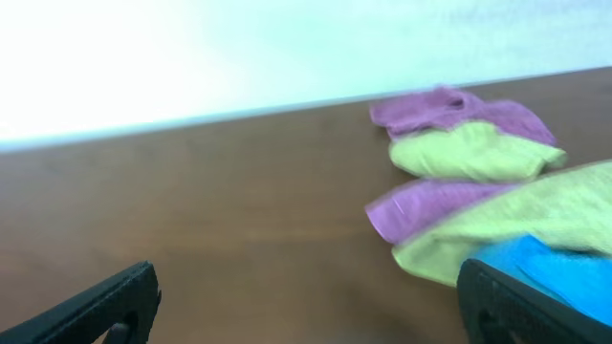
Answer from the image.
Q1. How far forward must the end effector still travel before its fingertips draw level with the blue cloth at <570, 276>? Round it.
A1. 0.08 m

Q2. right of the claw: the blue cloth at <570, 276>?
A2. yes

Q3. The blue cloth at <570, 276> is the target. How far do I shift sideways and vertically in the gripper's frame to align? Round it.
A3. 0.17 m to the right, 0.08 m down

